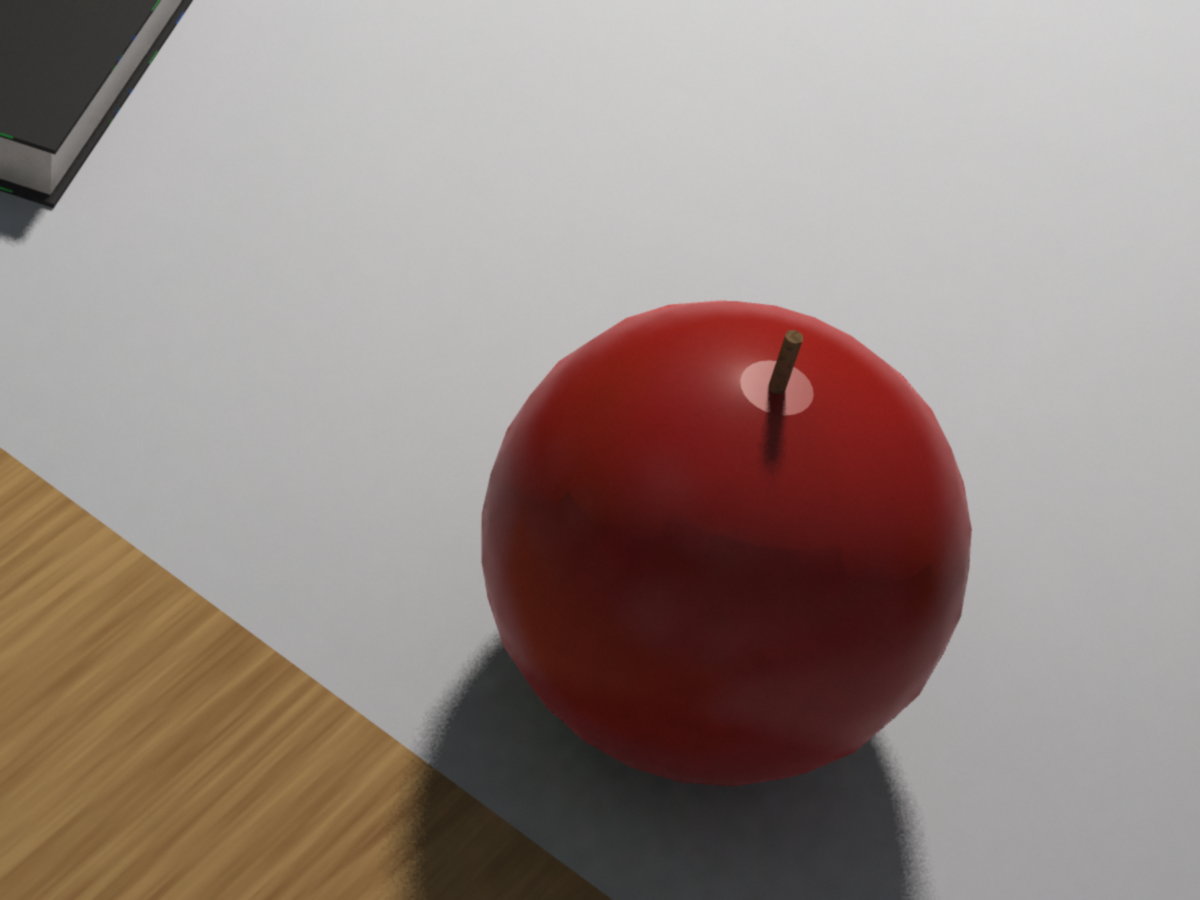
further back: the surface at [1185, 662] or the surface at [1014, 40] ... surface at [1014, 40]
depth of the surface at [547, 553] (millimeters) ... 341
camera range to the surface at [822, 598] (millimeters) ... 333
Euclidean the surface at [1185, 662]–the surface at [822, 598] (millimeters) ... 106
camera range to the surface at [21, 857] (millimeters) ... 347
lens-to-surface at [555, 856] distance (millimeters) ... 363
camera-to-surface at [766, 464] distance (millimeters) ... 334
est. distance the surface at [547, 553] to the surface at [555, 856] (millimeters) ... 51
